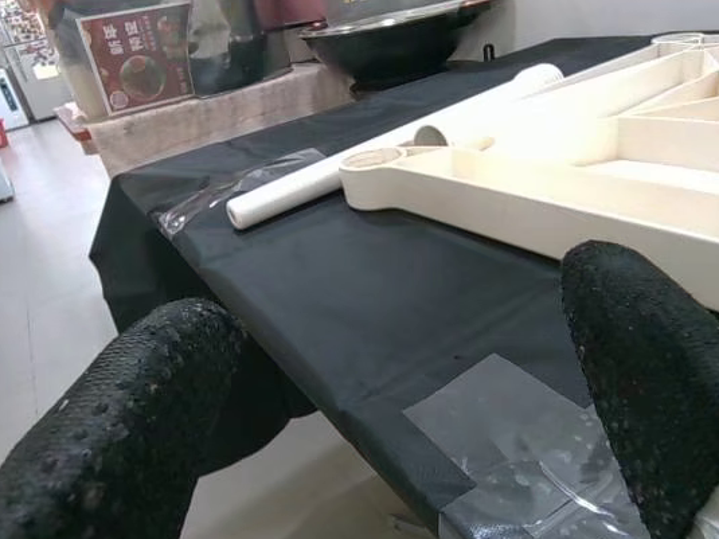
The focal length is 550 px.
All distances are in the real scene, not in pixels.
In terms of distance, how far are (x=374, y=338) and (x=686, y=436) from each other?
224mm

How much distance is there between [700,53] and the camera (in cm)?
54.2

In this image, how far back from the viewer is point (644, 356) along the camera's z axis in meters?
0.075

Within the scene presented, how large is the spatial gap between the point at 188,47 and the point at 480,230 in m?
0.949

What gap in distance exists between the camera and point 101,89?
1.050m

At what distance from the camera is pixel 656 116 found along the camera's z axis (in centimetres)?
42.8

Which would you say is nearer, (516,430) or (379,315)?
(516,430)

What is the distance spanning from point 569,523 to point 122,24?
3.741 feet

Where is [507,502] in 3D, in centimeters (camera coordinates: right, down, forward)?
(5.1, 8.1, 18.8)

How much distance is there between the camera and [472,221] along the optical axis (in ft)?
1.186

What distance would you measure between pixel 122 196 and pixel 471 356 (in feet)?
1.750

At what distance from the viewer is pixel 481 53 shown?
42.64 inches

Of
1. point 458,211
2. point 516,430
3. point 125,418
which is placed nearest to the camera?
point 125,418

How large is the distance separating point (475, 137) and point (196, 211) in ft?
0.824

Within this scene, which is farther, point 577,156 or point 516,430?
point 577,156

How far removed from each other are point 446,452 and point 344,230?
229 millimetres

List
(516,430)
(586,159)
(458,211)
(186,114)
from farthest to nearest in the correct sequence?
(186,114), (586,159), (458,211), (516,430)

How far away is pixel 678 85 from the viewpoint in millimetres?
522

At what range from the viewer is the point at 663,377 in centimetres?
7.1

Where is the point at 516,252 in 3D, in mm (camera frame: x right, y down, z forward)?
(98, -12, 336)

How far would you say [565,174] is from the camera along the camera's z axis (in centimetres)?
34.4

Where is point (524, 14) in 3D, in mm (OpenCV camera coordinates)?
(319, -497, 1032)

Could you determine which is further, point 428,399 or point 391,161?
point 391,161
